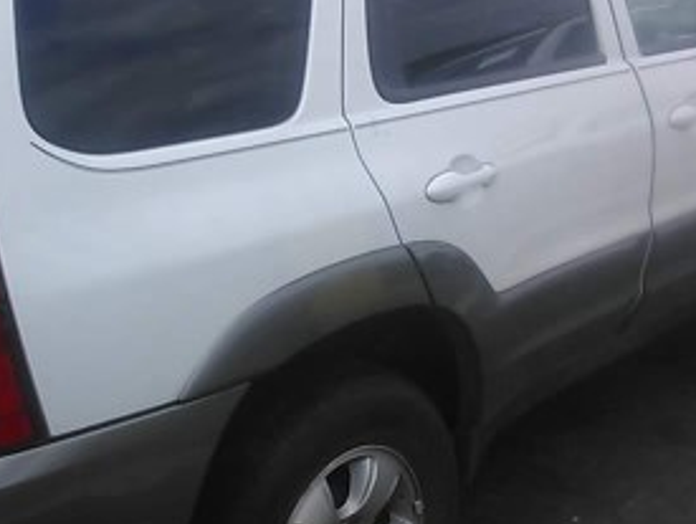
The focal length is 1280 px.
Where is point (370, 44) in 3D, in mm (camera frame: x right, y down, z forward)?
(46, -448, 2650)

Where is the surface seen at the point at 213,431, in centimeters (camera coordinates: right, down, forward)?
(-24, 31, 230)

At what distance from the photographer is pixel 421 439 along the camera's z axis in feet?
9.14

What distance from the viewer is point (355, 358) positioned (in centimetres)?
269

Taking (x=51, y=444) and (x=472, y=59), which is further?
(x=472, y=59)

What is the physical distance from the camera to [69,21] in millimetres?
2148

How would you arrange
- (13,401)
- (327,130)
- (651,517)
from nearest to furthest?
(13,401), (327,130), (651,517)

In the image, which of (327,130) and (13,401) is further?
(327,130)

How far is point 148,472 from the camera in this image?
220 cm

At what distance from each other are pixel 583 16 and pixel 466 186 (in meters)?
0.74

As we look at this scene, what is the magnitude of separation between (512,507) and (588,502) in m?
0.22

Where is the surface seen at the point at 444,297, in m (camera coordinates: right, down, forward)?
(0.20, 0.08, 2.74)

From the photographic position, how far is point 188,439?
2.25 metres

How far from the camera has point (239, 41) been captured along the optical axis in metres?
2.42

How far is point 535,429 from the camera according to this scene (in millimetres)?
4194

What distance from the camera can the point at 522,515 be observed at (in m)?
3.67

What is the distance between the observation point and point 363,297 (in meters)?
2.52

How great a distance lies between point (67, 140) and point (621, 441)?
2.52 m

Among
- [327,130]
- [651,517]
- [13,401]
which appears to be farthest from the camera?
[651,517]

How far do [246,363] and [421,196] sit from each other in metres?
0.59

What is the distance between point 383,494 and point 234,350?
0.63m

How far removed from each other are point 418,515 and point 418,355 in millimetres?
354

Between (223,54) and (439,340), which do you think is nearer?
(223,54)
